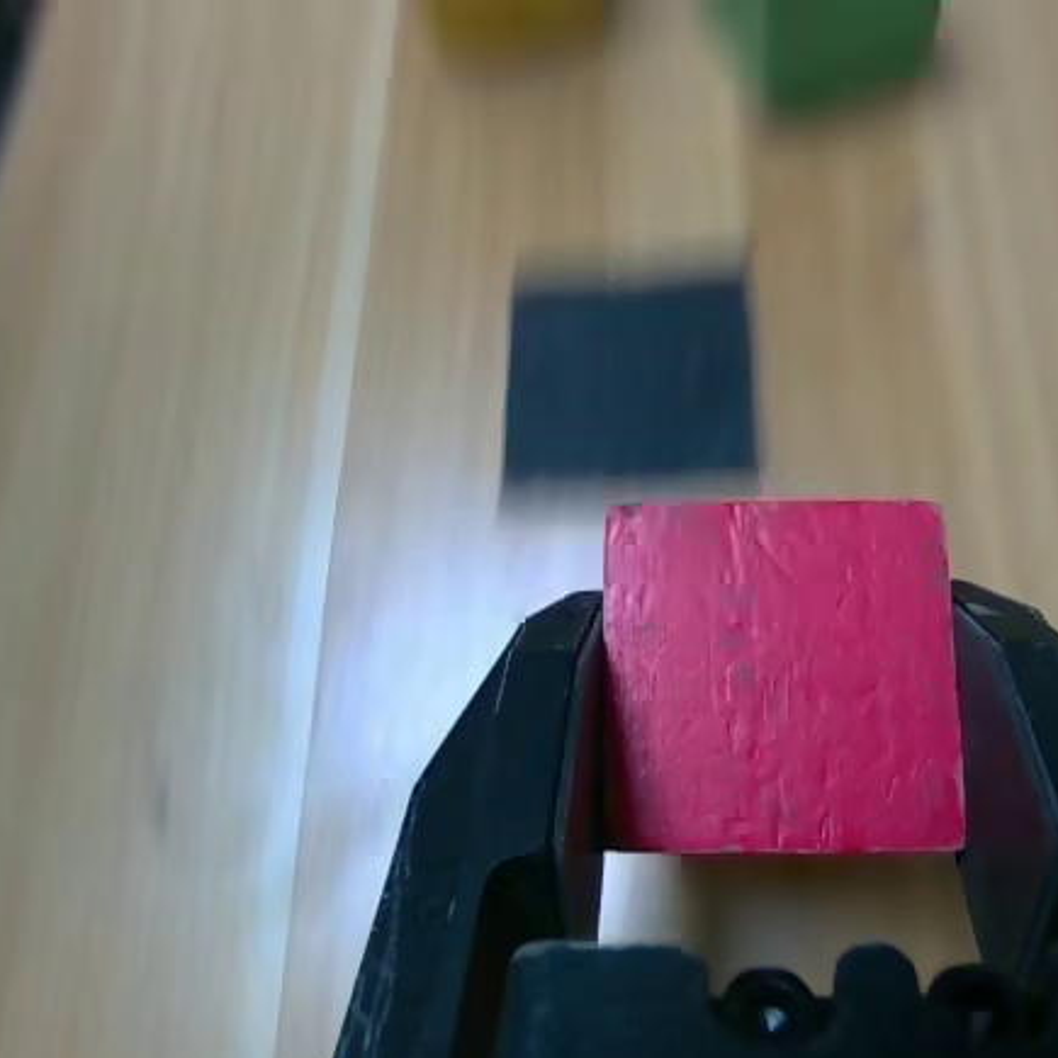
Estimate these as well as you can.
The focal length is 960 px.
(1) Would you mind estimating how wide the red block at (x=777, y=677) is, in centimetres? Tell me briefly.
Solution: The red block at (x=777, y=677) is approximately 4.0 cm in width.
